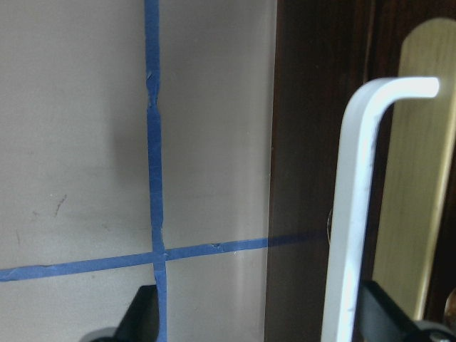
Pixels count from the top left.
the white bent handle @ (349, 214) from fingertips, gripper axes (cm; positive means right and up and forward) = (3.7, 4.3, -2.0)
